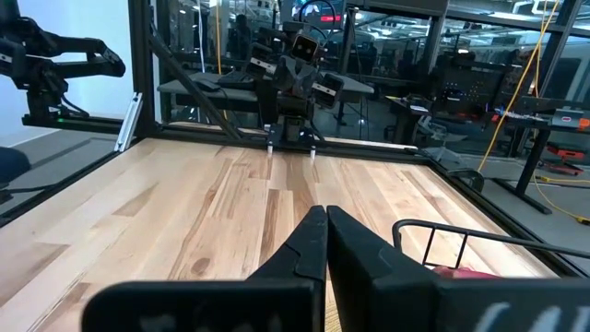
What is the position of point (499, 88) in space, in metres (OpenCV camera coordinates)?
(1.519, -0.597, 2.286)

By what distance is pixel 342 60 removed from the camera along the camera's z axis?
1551 millimetres

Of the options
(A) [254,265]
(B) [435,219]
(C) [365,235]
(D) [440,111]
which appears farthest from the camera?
(D) [440,111]

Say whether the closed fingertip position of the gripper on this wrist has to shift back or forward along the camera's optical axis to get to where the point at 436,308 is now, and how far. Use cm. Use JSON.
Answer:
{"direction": "back", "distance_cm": 7.3}

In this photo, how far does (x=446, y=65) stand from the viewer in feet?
7.335

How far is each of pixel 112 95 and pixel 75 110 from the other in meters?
2.894

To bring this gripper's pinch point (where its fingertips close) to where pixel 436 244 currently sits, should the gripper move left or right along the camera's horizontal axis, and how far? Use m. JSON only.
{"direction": "right", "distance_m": 0.189}

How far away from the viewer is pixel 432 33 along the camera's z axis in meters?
3.319

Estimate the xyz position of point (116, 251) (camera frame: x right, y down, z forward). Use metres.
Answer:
(-0.215, 0.098, 0.345)

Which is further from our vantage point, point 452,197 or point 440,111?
point 440,111

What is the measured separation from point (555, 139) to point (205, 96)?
4402 mm

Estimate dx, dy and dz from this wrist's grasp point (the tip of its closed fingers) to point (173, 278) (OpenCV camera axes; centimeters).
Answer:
(-14.8, 10.1, 20.9)

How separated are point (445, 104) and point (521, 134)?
2.014 m

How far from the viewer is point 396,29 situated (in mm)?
3341

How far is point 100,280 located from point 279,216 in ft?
0.785

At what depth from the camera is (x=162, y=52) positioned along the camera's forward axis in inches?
26.07

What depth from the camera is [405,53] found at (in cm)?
342.4

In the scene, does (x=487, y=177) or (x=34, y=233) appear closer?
(x=34, y=233)

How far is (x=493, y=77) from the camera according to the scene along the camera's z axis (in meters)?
2.257

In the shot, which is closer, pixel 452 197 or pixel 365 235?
pixel 365 235

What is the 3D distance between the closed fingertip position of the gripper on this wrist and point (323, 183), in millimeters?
487

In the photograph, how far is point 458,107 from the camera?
2323 millimetres

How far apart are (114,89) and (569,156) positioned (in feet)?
17.365

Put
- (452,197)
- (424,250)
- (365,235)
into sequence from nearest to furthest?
(365,235) < (424,250) < (452,197)

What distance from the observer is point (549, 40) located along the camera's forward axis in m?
3.110

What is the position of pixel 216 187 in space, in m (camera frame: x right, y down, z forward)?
(-0.151, 0.037, 0.526)

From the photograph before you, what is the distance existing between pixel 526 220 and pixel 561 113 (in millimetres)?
918
